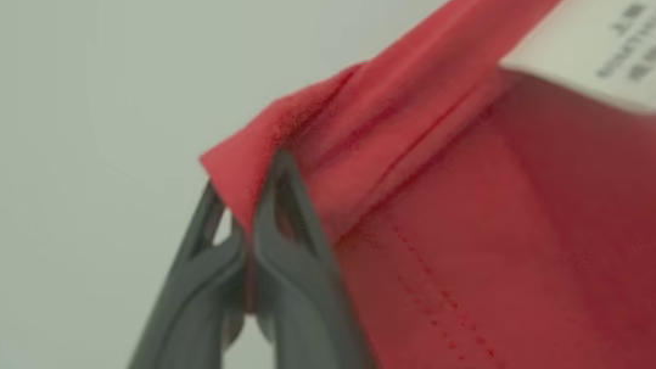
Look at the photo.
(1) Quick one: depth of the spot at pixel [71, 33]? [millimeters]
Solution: I'd say 374 millimeters.
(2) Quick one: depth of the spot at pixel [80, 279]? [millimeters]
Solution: I'd say 402 millimeters.
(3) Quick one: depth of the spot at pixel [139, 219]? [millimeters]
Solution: I'd say 404 millimeters.
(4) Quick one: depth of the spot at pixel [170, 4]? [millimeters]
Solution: I'd say 388 millimeters.
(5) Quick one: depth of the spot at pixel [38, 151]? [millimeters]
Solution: I'd say 379 millimeters.
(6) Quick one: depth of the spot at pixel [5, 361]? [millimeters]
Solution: I'd say 398 millimeters.
